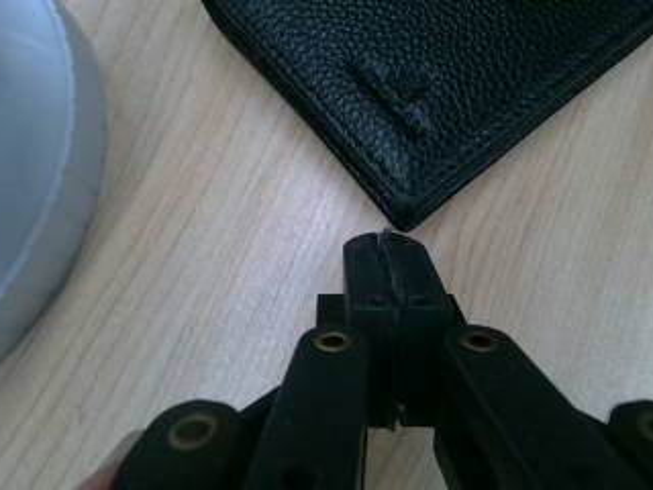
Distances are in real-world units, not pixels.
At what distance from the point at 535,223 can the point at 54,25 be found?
0.473ft

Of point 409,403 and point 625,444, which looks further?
point 409,403

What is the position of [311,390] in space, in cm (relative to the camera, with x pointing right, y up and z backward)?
(-0.2, -2.0, -6.1)

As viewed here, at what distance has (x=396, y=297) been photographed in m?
0.079

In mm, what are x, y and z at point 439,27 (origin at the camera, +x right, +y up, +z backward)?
(30, 58, -116)

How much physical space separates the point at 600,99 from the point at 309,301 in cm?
10.4

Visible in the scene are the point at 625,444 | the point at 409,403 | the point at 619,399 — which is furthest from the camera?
the point at 619,399

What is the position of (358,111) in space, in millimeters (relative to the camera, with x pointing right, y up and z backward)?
(8, 34, -111)

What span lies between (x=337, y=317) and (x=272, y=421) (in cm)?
3.2

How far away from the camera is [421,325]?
2.96 inches

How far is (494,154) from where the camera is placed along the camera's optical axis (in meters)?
0.119

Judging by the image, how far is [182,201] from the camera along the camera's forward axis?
0.124m

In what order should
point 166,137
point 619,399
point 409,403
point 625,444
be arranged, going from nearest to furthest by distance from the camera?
point 625,444 → point 409,403 → point 619,399 → point 166,137

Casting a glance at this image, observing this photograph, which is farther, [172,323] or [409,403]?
[172,323]

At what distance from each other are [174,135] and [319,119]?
1.76 inches

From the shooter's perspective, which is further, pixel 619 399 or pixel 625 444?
pixel 619 399

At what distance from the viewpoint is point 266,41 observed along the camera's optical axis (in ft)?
0.383

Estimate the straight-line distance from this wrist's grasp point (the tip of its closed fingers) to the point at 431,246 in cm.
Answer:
1.9

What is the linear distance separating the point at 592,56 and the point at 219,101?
0.343ft

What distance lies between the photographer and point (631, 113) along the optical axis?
0.126 meters

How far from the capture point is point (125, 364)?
4.43 inches

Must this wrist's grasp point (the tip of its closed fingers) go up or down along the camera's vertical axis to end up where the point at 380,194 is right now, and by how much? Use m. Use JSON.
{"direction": "up", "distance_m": 0.020}

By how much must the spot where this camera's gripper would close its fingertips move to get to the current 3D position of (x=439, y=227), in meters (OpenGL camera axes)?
(0.019, 0.012, -0.006)

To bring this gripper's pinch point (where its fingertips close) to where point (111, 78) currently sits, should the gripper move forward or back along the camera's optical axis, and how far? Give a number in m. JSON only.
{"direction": "forward", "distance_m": 0.022}

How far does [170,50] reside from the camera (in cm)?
13.8

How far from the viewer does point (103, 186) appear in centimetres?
12.6

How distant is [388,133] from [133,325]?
8.1 cm
